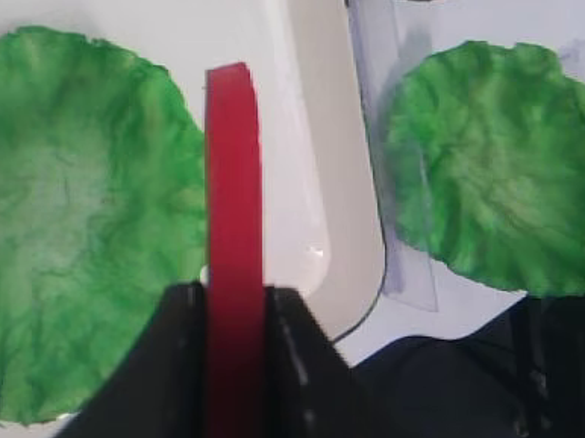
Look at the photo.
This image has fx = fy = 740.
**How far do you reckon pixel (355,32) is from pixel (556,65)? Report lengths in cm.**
The distance is about 7.7 cm.

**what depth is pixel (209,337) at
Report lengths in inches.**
Around 4.1 in.

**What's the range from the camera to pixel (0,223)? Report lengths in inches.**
It's about 8.5 in away.

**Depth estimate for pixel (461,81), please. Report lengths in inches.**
The camera is 12.6 in from pixel (461,81).

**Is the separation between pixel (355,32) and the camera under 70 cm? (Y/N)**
Y

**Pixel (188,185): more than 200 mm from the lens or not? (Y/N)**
Y

